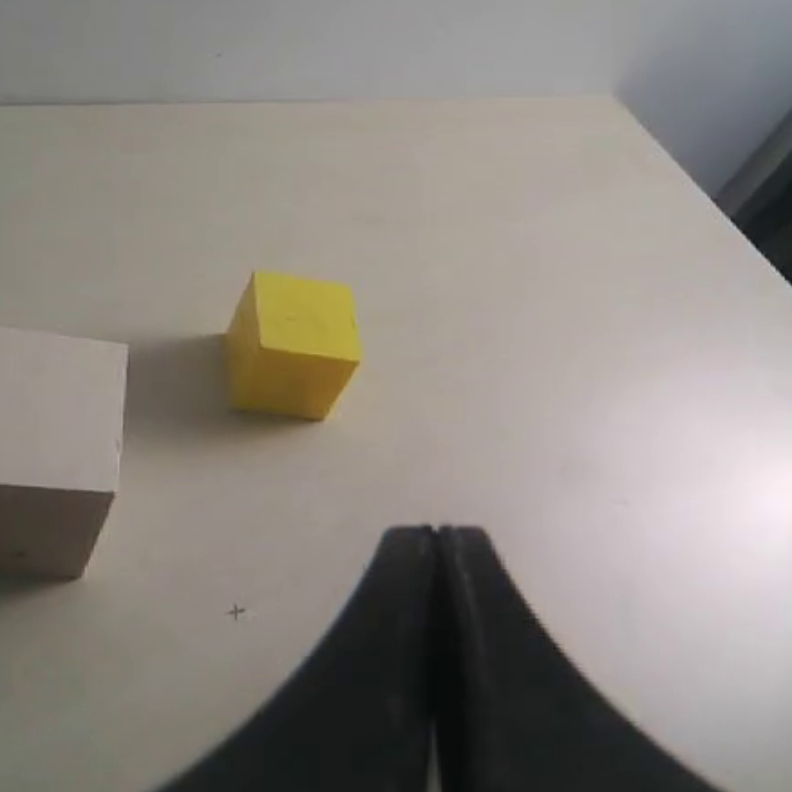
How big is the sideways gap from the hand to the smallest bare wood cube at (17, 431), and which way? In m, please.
0.176 m to the left
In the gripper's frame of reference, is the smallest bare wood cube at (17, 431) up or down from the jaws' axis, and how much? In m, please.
0.090 m down
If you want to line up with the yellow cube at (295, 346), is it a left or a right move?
left
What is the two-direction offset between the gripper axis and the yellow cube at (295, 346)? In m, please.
0.080 m to the left and 0.098 m down
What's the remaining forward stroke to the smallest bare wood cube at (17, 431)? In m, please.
0.239 m
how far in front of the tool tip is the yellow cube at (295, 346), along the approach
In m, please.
0.367 m
